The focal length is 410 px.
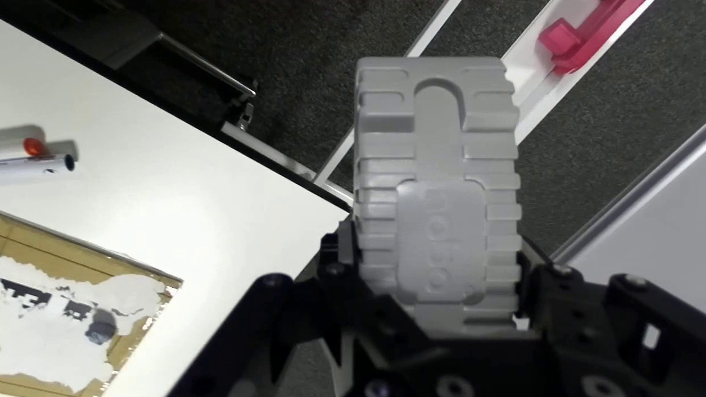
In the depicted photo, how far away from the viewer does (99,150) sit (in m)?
0.40

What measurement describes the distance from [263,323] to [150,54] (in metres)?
1.05

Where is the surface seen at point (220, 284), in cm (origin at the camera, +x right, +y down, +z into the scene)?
(-16.1, 10.5, 50.1)

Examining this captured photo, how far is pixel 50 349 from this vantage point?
50.5 cm

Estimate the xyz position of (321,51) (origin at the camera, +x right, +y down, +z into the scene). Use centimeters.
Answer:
(-8.1, -37.1, 103.8)

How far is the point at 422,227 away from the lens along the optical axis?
132 millimetres

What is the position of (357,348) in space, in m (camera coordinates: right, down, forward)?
(0.001, 0.037, 0.101)

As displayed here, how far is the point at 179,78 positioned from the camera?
1006mm

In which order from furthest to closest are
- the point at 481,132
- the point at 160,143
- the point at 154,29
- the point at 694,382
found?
the point at 154,29 > the point at 160,143 > the point at 481,132 > the point at 694,382

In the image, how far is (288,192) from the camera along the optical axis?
0.45 metres

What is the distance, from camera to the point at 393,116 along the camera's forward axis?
13.4 cm

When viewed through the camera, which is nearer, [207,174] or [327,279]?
[327,279]

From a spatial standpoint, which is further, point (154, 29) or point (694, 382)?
point (154, 29)

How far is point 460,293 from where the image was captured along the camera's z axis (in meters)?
0.13

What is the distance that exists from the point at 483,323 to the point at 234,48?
1017 millimetres

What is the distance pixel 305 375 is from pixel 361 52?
4.333ft

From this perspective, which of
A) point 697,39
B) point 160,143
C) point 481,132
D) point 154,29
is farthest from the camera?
point 697,39

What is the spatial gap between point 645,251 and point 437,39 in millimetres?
785

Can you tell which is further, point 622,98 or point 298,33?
point 622,98

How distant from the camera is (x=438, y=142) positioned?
13.5 centimetres

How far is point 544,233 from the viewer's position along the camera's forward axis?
1496 millimetres

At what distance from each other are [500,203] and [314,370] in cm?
175.3

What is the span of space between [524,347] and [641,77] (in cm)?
147.1
